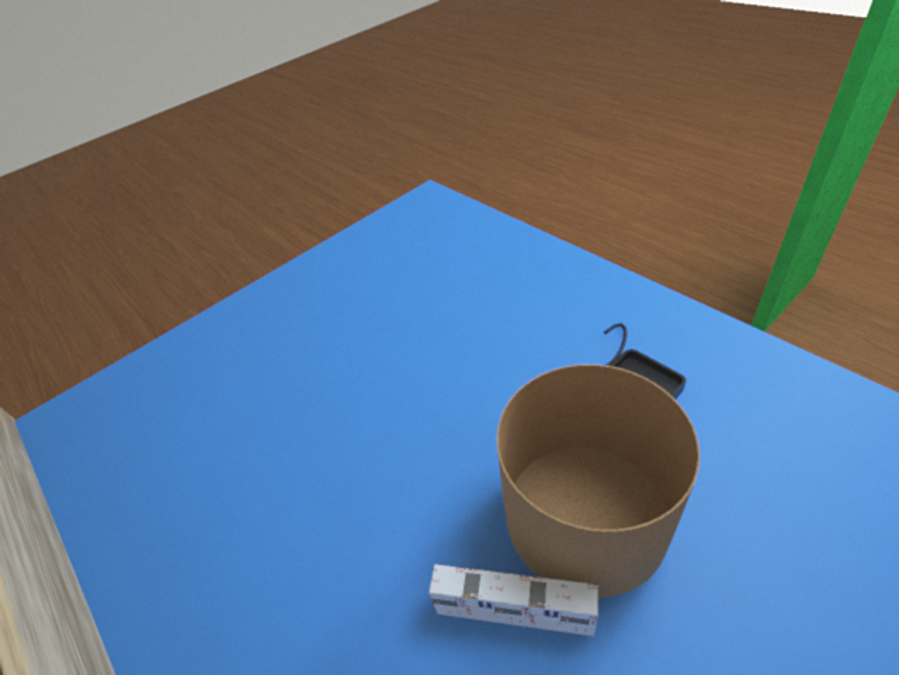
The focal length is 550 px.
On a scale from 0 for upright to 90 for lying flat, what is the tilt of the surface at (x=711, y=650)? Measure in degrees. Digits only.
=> 90
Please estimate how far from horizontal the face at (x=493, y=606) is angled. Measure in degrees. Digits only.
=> 88
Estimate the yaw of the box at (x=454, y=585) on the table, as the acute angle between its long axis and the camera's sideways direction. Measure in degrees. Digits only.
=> 10
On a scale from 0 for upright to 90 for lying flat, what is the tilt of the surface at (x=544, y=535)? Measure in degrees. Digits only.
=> 0
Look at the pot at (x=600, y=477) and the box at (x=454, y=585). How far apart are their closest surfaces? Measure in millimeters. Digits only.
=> 9
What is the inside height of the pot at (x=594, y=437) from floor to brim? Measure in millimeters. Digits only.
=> 178
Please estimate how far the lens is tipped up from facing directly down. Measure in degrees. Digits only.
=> 45
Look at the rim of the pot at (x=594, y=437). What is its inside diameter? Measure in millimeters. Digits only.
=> 210
